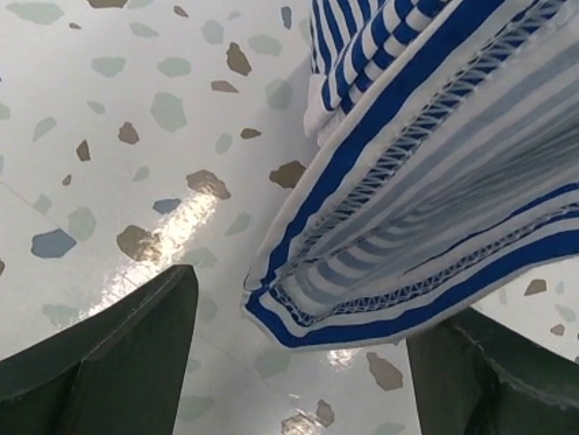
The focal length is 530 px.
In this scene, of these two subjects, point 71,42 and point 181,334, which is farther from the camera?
point 71,42

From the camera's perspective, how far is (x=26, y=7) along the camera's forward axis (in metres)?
0.247

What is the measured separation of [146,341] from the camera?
0.357 ft

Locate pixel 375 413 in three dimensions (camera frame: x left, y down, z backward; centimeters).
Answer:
(-3.7, 8.4, -22.9)

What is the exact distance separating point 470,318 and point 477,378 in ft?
0.079

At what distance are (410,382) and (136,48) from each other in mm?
203

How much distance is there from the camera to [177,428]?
8.02 inches

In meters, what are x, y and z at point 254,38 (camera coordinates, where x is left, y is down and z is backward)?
(0.019, -0.096, -0.283)

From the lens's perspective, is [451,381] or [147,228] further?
[147,228]

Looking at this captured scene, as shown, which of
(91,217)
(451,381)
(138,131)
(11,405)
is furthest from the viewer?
(138,131)

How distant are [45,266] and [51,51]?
0.330 ft

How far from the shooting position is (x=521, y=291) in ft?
0.911

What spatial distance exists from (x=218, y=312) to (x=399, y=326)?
131 mm

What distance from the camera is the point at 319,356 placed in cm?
23.0

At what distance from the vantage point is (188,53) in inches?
10.47

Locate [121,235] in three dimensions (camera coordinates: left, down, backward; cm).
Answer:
(6.8, 0.7, -22.3)

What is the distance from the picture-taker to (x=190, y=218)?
0.771 feet

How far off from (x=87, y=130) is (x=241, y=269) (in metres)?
0.090

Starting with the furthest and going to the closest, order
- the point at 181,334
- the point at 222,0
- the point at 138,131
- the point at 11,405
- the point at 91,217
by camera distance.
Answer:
the point at 222,0 > the point at 138,131 > the point at 91,217 > the point at 181,334 > the point at 11,405

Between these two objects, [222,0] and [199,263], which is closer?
[199,263]

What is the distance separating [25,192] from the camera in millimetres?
217

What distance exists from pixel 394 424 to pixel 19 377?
0.607ft

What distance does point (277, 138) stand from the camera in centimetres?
26.4
